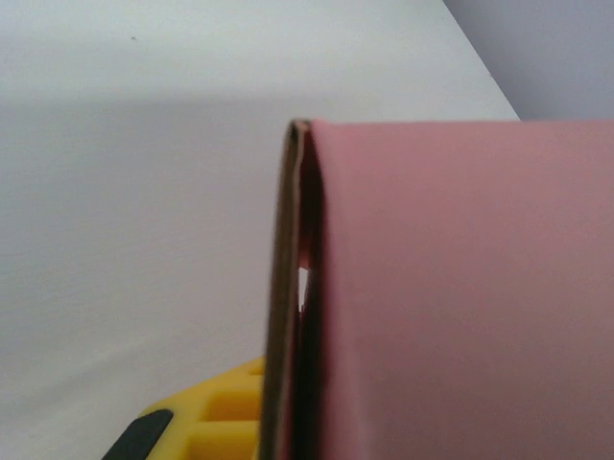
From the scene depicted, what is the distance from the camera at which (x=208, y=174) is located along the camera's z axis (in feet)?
0.832

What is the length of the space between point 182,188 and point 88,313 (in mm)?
92

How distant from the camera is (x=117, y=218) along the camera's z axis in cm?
21.1

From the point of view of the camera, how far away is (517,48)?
0.585m

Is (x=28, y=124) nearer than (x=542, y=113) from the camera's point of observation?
Yes

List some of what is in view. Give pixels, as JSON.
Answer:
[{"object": "pinched card", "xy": [460, 288]}]

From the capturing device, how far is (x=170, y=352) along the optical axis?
0.642 feet

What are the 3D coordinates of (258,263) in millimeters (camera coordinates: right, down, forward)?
(-29, 21, 244)

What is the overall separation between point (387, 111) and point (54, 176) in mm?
310

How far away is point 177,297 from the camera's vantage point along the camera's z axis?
0.210 metres

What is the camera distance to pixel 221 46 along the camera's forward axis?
0.312 m

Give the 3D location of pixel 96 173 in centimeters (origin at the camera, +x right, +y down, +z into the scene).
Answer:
(-12.0, -3.2, 21.6)

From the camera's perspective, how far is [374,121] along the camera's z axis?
375 mm

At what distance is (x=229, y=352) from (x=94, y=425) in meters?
0.071

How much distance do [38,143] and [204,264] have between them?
0.113 m

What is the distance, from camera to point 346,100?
36.8 centimetres

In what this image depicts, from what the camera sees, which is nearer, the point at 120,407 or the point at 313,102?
the point at 120,407

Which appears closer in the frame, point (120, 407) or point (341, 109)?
point (120, 407)
